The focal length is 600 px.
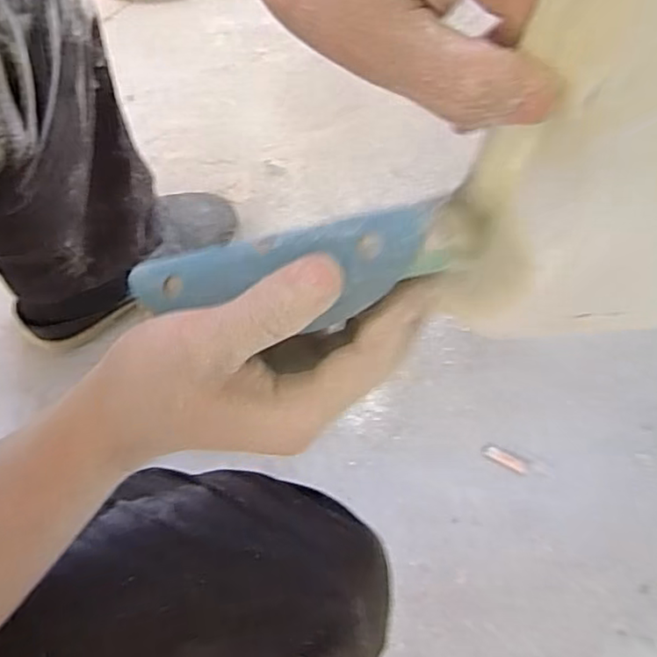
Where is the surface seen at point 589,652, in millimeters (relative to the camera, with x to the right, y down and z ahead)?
(266, 330, 607)

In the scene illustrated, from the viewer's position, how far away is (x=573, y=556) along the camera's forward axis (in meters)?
0.62

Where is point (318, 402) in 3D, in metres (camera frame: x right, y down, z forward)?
(-0.004, 0.029, 0.231)

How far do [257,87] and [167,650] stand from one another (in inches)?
26.04

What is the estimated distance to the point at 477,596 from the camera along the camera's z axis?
2.029 ft

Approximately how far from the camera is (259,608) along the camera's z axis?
335mm

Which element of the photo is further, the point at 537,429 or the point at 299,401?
the point at 537,429

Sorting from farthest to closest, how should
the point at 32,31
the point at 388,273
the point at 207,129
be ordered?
1. the point at 207,129
2. the point at 32,31
3. the point at 388,273

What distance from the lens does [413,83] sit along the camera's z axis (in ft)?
0.55

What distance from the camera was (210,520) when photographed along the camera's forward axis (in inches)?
14.44

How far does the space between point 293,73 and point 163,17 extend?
19.9cm

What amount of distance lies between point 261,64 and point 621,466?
65.2 centimetres

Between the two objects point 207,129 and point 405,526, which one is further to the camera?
point 207,129

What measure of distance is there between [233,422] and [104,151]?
311mm

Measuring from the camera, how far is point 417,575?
2.068 feet

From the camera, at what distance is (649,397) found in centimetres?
65.2

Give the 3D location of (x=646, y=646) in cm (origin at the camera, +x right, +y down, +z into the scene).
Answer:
(32.5, 32.4, 60.9)

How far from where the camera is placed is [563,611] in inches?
24.14

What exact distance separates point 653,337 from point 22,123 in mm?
630

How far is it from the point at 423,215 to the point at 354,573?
0.25 meters

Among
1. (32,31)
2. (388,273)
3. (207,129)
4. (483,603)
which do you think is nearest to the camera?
(388,273)

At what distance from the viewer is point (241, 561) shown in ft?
1.15

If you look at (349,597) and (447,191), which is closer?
(447,191)
